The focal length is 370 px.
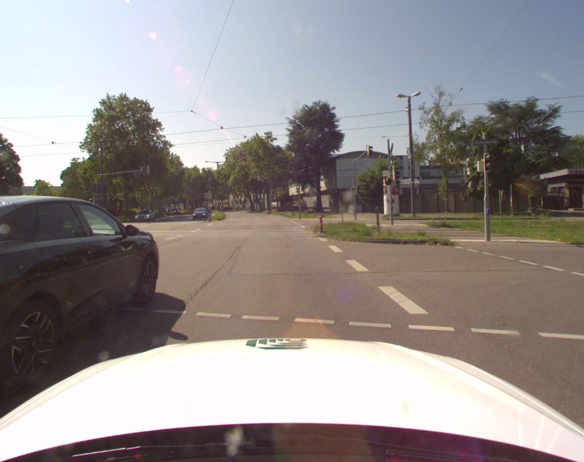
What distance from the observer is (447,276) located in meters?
7.70

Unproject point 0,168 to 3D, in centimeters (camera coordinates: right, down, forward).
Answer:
(-3912, -820, 4711)

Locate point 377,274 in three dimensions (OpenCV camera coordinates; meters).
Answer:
(1.76, 0.87, 7.96)

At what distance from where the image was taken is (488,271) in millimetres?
8172

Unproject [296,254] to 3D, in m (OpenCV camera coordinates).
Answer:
(0.09, 0.67, 10.98)

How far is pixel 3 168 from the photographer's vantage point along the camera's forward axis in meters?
47.8

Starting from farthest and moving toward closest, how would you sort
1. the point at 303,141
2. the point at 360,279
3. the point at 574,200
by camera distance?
the point at 303,141 → the point at 574,200 → the point at 360,279

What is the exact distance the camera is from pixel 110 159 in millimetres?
46627

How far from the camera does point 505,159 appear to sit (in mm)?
36504

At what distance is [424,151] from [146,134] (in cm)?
4174

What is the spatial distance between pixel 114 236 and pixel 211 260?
5.35 meters

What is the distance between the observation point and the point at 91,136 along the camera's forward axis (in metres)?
53.3

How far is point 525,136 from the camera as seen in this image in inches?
2589

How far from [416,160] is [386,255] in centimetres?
3247

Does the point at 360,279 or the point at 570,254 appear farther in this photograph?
the point at 570,254

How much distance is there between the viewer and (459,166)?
38.3 m

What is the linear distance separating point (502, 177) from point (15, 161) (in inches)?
2479

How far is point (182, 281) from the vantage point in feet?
24.2

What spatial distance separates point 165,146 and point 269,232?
135 ft

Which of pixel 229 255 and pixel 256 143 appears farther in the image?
pixel 256 143

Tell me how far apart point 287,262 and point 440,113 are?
3677 centimetres

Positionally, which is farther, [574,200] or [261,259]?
[574,200]

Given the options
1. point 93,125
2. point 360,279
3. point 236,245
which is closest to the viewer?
point 360,279
